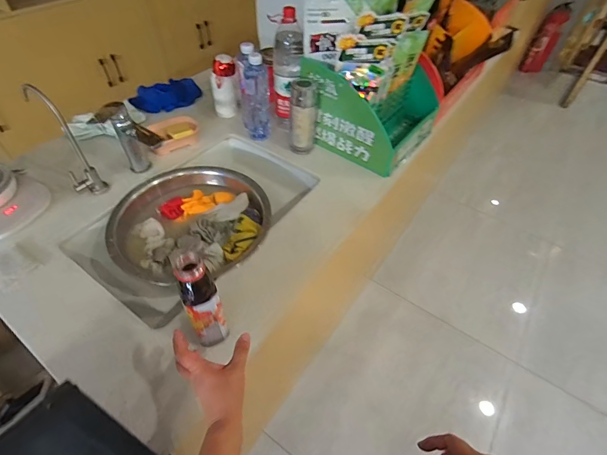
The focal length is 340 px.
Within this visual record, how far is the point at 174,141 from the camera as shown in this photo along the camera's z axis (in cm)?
95.7

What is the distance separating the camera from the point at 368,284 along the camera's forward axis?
1599 mm

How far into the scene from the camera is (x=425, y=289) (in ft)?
5.67

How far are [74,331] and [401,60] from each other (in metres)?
0.93

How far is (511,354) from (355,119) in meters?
1.27

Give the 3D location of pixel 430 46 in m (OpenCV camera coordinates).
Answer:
(0.442, -0.628, 1.187)

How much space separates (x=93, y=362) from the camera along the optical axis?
57.3 cm

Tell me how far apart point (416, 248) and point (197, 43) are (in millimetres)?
1824

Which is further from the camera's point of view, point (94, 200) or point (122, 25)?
point (122, 25)

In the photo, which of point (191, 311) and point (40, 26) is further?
point (40, 26)

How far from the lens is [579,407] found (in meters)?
1.28

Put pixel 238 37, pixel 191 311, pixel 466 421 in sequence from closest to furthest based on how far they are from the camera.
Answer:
pixel 191 311 < pixel 466 421 < pixel 238 37

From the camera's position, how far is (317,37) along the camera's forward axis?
0.83m

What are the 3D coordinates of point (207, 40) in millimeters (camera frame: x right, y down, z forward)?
(-617, -1210, 2208)

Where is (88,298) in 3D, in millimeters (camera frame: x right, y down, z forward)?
(-417, 137, 663)

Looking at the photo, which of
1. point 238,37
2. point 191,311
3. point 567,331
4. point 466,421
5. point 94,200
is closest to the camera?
point 191,311

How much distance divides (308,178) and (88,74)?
148.2 cm

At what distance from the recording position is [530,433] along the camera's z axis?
3.966 ft

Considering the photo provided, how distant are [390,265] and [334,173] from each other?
3.275ft

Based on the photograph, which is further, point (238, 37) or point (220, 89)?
point (238, 37)

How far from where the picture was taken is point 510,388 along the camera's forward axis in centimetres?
130.6

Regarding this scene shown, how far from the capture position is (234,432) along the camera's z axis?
40.0 cm

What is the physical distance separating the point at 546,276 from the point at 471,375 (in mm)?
787
